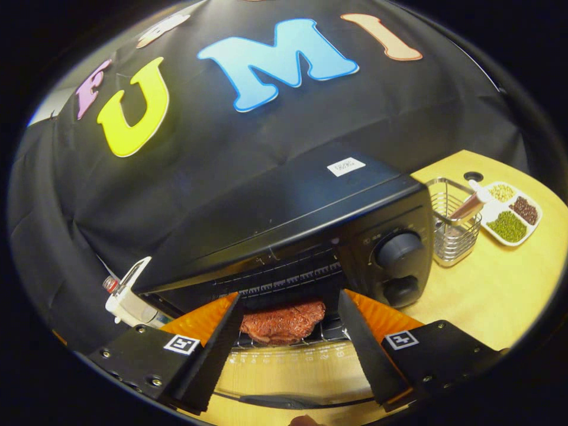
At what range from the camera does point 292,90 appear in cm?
35.5

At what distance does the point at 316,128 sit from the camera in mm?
403

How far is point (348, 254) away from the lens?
0.12 metres

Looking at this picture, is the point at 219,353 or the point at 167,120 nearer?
the point at 219,353

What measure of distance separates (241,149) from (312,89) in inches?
9.61

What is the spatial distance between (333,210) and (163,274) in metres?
0.18

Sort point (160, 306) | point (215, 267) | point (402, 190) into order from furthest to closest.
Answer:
point (160, 306)
point (215, 267)
point (402, 190)

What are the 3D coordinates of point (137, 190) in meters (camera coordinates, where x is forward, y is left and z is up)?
(0.466, 0.466, 0.083)

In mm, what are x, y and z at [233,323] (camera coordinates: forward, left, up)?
(105, 35, -85)

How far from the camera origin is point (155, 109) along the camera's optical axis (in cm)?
33.1

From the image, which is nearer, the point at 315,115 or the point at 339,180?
the point at 339,180

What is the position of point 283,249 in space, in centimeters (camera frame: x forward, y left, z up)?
(11.4, 0.1, -2.5)

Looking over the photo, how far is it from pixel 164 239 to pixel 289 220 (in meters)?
0.59

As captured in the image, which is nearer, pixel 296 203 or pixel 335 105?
pixel 296 203

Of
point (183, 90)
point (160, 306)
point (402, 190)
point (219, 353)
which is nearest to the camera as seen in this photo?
point (219, 353)

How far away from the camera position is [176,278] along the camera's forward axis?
0.14 meters

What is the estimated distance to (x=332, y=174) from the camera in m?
0.17

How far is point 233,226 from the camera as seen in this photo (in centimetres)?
17.6

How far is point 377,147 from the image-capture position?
404 millimetres

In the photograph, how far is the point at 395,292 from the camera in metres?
0.13

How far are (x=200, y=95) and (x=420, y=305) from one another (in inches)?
24.07

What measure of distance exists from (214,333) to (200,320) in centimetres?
2.0

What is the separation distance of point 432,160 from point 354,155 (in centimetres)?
41.4
